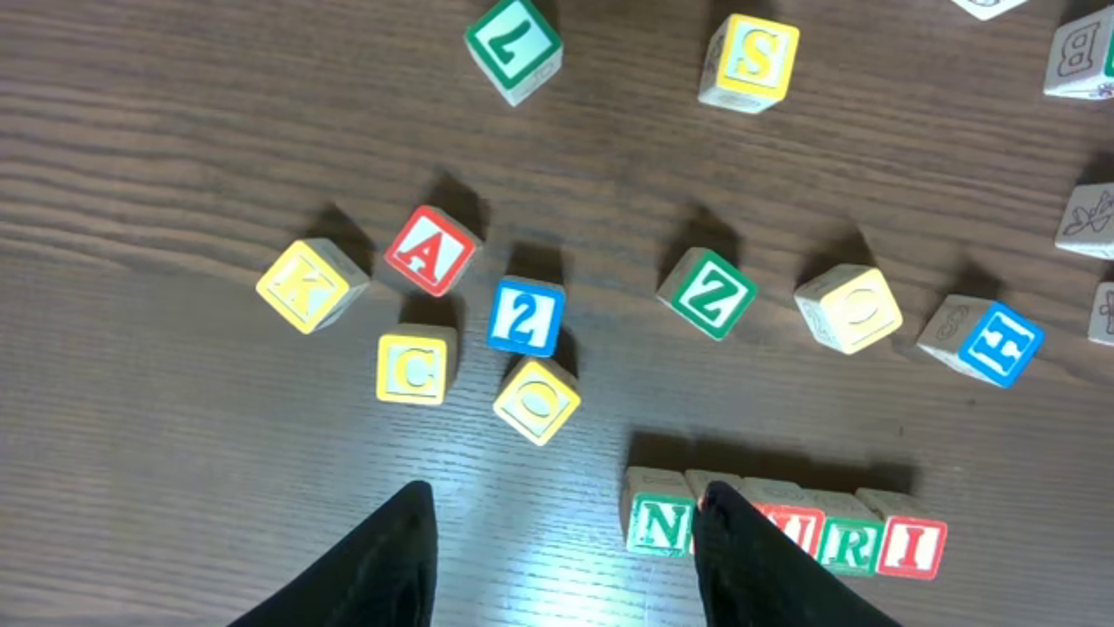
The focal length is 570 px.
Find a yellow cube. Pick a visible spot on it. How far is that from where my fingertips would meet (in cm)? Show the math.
Where the fingertips would meet: at (555, 514), depth ~ 9.5 cm
Yellow cube: at (540, 399), depth ~ 25.2 cm
Forward = object depth - fingertip depth = 25.2 - 9.5 = 15.7 cm
Right of the fingertips ~ -0.8 cm
Down from the fingertips ~ 0.4 cm
Straight-line distance = sqrt(forward**2 + right**2 + down**2) = sqrt(15.7**2 + (-0.8)**2 + 0.4**2) = 15.7 cm
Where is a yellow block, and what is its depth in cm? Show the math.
Pixel: (411, 371)
Edge pixels: (378, 366), (448, 371)
Apparent size = sqrt((448 - 378)**2 + (371 - 366)**2) = 70 px
Physical size ~ 3.0 cm
Distance = focal length * physical size / apparent size = 570 * 3.0 / 70 = 24.4 cm
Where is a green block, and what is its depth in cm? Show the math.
Pixel: (709, 293)
Edge pixels: (675, 267), (741, 316)
Apparent size = sqrt((741 - 675)**2 + (316 - 267)**2) = 82 px
Physical size ~ 3.6 cm
Distance = focal length * physical size / apparent size = 570 * 3.6 / 82 = 25.0 cm
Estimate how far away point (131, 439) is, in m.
0.282
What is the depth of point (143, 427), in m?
0.281
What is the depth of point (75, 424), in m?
0.280
